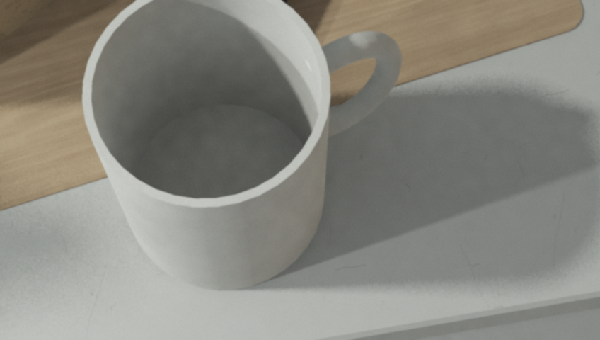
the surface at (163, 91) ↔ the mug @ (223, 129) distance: 0.040 metres.
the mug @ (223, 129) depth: 0.526 metres.
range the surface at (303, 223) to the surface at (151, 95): 0.081 metres.
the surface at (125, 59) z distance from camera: 0.447 metres.
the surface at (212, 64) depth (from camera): 0.491 metres.
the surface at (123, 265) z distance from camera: 0.511 metres.
